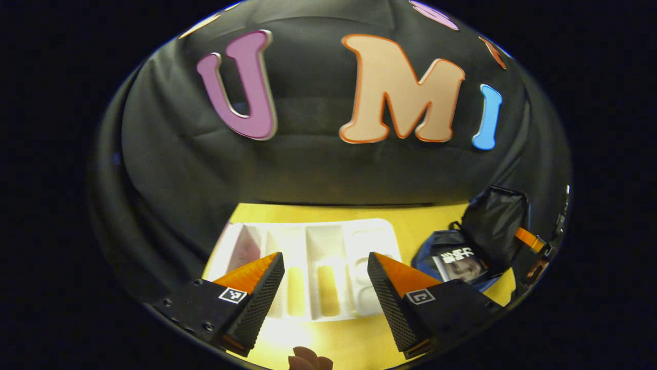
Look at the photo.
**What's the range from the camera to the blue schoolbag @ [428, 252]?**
0.396 metres

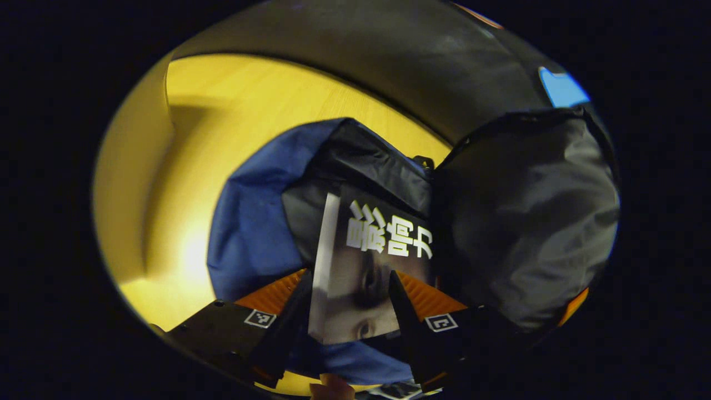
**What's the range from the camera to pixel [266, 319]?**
0.060 metres

